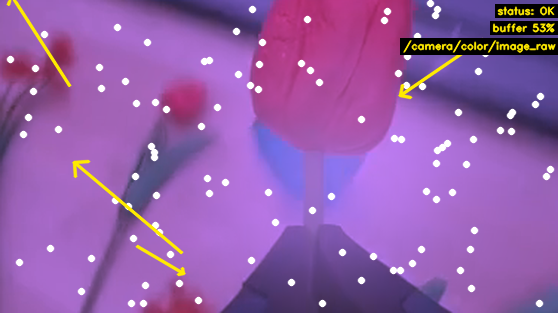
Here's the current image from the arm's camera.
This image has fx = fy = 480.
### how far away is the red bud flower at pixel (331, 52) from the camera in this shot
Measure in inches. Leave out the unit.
3.9

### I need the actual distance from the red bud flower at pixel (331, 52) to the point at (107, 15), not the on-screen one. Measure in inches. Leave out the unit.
19.3

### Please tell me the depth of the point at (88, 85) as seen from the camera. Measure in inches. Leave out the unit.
18.3

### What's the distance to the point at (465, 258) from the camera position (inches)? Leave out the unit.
13.5

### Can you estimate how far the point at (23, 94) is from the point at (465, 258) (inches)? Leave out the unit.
16.7

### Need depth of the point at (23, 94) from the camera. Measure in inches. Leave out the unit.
18.2

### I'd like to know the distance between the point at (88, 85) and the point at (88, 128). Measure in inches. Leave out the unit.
2.2

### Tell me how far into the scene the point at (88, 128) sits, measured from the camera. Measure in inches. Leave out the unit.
17.1

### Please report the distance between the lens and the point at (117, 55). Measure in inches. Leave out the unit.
19.2

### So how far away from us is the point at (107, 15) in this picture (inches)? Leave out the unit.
20.7

